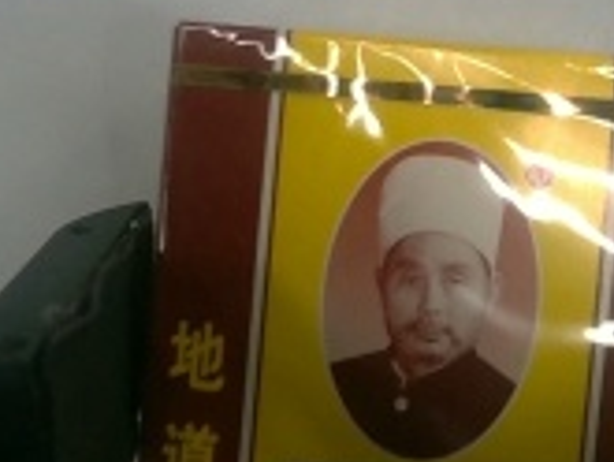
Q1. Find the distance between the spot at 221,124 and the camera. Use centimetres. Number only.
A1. 7.8

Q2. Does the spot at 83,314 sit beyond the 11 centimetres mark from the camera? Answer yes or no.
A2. no

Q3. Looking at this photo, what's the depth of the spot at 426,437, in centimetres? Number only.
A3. 7.7

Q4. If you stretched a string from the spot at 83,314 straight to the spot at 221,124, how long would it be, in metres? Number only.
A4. 0.022

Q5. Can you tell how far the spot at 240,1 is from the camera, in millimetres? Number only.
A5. 110

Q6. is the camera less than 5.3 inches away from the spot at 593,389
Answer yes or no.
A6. yes

